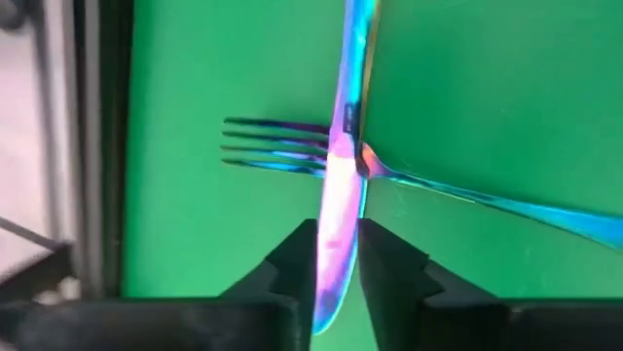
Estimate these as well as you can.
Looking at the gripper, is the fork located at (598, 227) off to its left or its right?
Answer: right
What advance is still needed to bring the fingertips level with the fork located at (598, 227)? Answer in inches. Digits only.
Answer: 0.4
